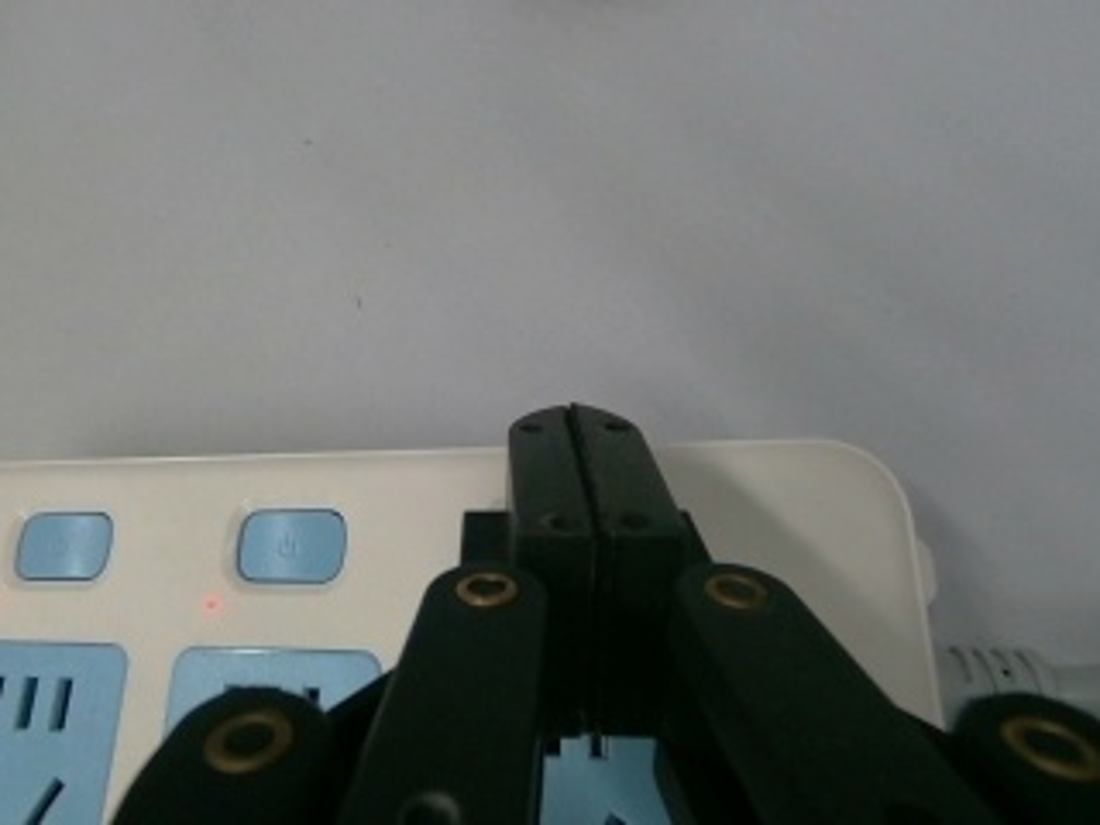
Does the switch at (290, 541) fit in 0.9in of space side to side? Answer in JSON.
Answer: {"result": true}
distance from camera to the switch at (290, 541), in inches? Answer in JSON.
Answer: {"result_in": 4.7}
